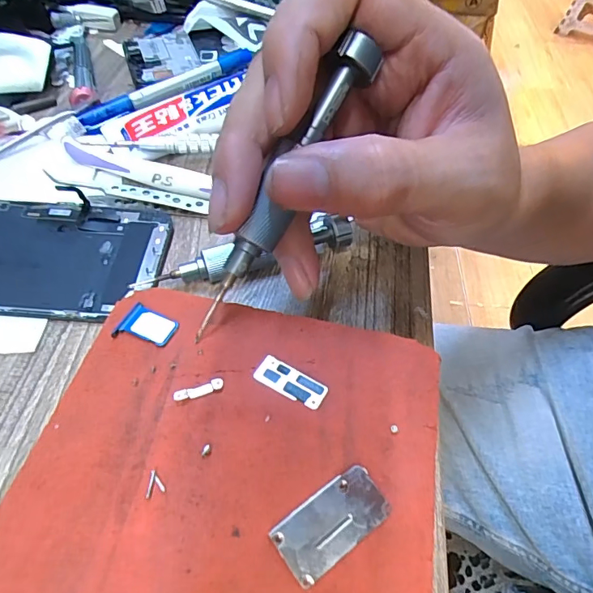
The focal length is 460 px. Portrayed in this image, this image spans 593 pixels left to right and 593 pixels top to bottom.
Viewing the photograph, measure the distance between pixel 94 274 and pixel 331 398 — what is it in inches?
5.38

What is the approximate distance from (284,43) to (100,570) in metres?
0.146

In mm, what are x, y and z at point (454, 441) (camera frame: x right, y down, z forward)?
(125, 115, 366)

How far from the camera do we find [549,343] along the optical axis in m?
0.389

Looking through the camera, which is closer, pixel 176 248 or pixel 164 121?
pixel 176 248

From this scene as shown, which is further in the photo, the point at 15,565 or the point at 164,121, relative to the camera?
the point at 164,121

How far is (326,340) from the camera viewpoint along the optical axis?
15.8cm

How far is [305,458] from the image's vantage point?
13.3 cm

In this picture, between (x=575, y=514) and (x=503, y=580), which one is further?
(x=503, y=580)

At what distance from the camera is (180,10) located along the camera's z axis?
1.282ft

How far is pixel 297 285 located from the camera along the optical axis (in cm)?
16.4

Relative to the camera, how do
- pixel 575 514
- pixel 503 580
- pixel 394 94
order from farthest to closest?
pixel 503 580 > pixel 575 514 > pixel 394 94

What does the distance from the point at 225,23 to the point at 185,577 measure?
37.5 centimetres

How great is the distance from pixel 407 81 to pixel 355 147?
39 mm

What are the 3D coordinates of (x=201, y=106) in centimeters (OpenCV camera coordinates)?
(-5.7, -11.4, 27.8)

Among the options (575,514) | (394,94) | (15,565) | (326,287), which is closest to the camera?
(15,565)

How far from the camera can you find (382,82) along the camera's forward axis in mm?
155

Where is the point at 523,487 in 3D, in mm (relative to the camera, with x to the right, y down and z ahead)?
(170, 143, 346)

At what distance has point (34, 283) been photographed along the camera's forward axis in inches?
8.40

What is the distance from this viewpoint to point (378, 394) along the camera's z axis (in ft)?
0.479

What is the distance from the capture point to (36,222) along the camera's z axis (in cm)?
23.7

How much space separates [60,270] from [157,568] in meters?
0.152

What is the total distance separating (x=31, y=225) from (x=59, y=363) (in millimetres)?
85
